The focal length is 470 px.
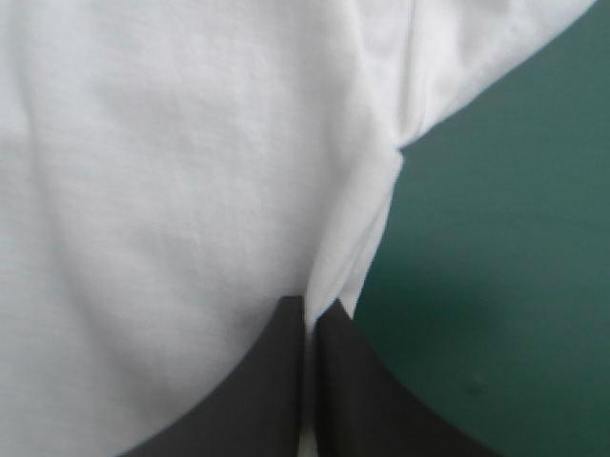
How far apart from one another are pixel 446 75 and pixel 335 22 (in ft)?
0.09

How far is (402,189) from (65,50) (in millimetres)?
85

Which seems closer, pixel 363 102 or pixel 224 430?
pixel 224 430

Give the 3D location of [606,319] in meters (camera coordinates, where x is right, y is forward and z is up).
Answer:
(0.074, 0.116, -0.028)

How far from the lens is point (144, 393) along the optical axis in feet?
0.39

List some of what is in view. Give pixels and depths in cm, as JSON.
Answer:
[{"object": "T-shirt", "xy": [172, 189], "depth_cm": 11.4}]

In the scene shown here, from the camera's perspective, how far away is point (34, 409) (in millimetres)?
120

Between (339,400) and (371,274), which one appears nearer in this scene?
(339,400)

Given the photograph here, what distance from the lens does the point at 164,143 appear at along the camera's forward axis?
113 mm

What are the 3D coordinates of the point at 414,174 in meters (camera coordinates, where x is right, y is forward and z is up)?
(0.026, 0.111, 0.007)

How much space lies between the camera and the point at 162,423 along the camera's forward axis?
0.394 feet

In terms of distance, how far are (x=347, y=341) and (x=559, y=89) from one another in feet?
0.24

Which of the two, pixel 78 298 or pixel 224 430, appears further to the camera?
pixel 78 298

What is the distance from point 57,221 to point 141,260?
22 millimetres

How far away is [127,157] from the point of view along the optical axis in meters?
0.11

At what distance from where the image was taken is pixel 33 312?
0.12m

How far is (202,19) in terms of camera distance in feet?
0.36

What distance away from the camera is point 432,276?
114 millimetres
